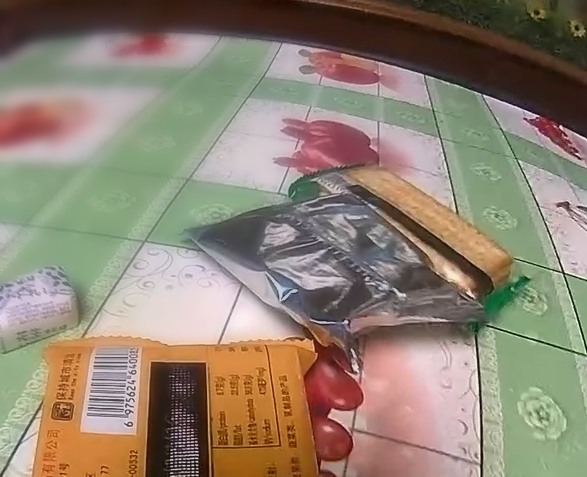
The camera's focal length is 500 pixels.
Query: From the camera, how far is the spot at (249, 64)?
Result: It's 0.435 m away.
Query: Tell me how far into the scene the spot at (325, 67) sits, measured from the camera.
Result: Estimated at 0.446 m.
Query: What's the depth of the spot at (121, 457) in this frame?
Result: Close to 0.100 m.
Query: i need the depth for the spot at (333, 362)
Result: Depth: 0.165 m.
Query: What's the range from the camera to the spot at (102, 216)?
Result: Looks like 0.218 m.
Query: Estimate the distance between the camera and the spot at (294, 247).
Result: The spot at (294, 247) sits about 0.176 m away.
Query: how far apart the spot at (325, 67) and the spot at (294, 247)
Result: Just about 0.316 m.
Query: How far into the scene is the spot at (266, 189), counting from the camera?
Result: About 0.253 m from the camera.
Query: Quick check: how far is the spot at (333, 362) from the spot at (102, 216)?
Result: About 0.125 m, straight-line.
